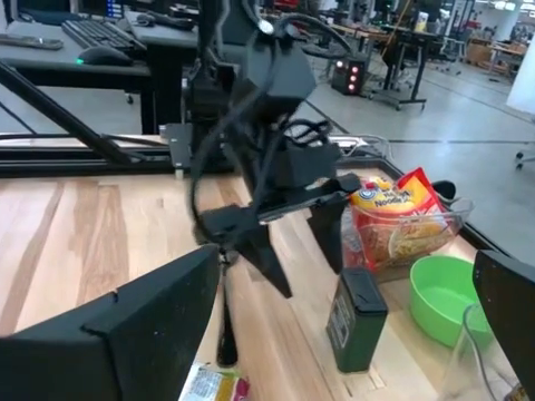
(1) Would the test x < width / 2 evaluate to true for the black lid?
Solution: No
(2) To centre the black lid in a zoomed-in view, which direction should the image itself be dragged, left or right?
Solution: Left
